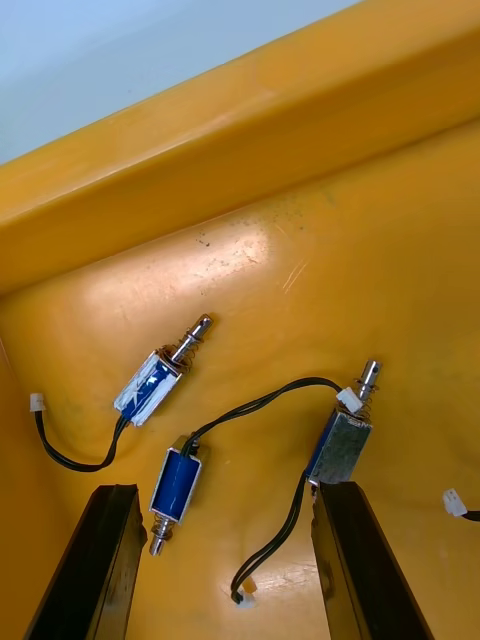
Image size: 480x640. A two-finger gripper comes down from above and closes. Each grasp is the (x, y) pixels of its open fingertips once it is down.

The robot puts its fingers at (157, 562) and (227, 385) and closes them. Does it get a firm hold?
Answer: Yes

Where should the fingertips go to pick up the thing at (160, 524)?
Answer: [[143, 453], [222, 494]]

